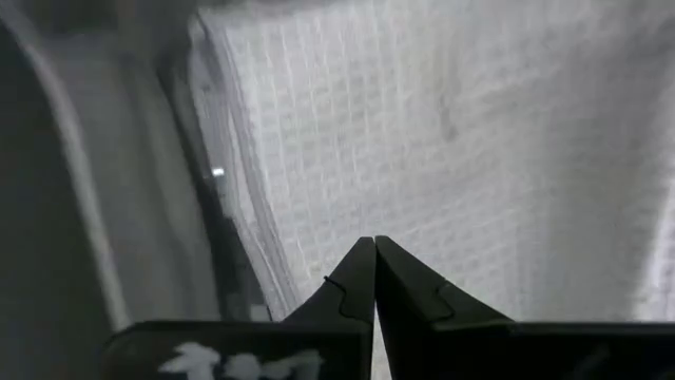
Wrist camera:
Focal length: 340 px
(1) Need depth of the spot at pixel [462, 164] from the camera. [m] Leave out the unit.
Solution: 0.180
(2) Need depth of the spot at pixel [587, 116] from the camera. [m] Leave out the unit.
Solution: 0.191
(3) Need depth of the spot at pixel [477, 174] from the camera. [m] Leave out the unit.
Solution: 0.182
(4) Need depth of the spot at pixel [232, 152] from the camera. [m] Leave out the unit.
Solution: 0.163
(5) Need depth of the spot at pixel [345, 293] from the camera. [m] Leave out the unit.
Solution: 0.067
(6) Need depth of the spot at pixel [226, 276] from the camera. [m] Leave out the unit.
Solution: 0.165
